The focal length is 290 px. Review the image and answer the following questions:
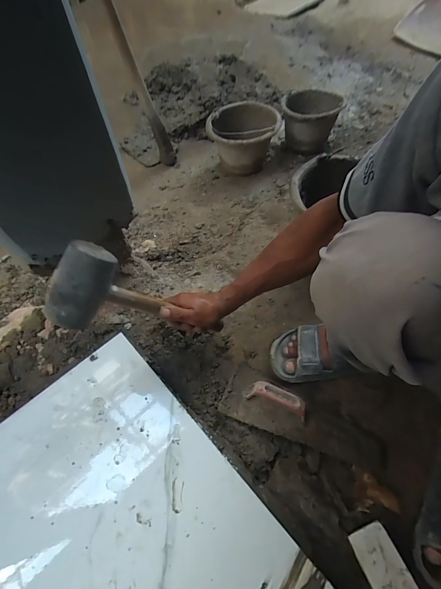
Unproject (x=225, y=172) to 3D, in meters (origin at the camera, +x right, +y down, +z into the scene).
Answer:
(0.018, -0.482, 1.148)

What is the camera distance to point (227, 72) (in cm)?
133.2

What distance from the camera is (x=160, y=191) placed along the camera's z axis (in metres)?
1.094

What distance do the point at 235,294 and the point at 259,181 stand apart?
0.764 m

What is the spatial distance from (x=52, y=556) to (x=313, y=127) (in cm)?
133.5

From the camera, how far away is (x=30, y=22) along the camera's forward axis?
13.75 inches

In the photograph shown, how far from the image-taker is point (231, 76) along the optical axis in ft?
4.350

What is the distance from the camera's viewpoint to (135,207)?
1.029 m

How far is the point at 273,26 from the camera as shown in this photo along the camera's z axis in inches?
83.89

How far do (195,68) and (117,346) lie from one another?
140.5 centimetres

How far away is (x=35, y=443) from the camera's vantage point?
0.478 m

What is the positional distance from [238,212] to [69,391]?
72.6cm

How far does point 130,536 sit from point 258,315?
0.452 meters

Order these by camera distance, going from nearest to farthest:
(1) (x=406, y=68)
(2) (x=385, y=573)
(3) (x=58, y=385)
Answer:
(2) (x=385, y=573) → (3) (x=58, y=385) → (1) (x=406, y=68)

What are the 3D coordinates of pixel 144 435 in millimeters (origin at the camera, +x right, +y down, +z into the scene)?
(-133, 245, 486)

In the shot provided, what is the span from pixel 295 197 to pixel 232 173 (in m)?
0.587

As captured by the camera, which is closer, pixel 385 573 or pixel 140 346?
pixel 385 573

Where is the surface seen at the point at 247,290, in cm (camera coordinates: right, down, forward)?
(4.4, -0.7, 47.4)

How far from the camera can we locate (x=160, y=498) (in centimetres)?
43.6

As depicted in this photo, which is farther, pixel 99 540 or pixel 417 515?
pixel 417 515

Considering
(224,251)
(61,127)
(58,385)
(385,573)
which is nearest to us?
(385,573)

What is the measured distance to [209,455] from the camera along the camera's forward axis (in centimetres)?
46.8

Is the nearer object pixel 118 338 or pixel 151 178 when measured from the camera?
pixel 118 338
